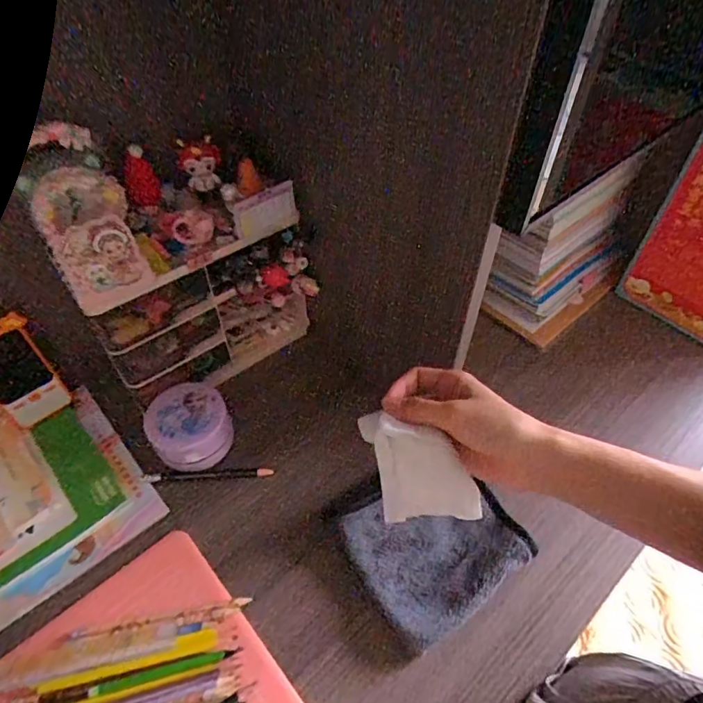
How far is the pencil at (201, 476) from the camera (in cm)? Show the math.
Edges: (143, 478), (274, 472)
Real size across the view ≈ 14.2 cm
Size in pixels = sqrt((274 - 143)^2 + (478 - 472)^2) = 131 px
Focal length ≈ 500 px
Distance from the camera = focal length * real size / size in pixels = 500 * 14.2 / 131 = 54.2 cm
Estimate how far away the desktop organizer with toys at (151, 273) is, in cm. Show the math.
Edges: (35, 132), (304, 333)
Real size across the view ≈ 36.7 cm
Size in pixels = sqrt((304 - 35)^2 + (333 - 132)^2) = 336 px
Distance from the camera = focal length * real size / size in pixels = 500 * 36.7 / 336 = 54.6 cm
